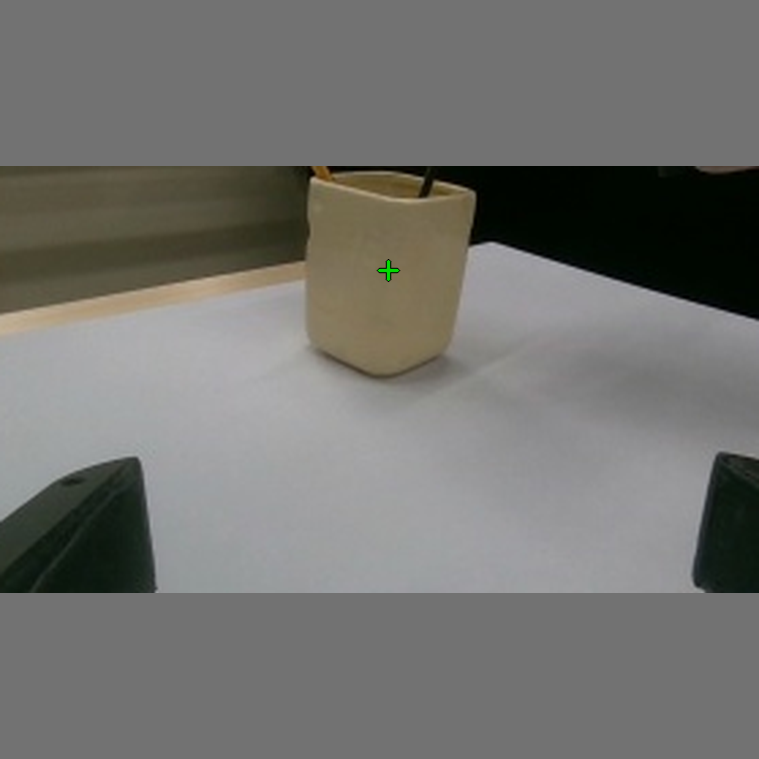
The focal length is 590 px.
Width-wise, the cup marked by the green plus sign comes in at 3.8 inches.
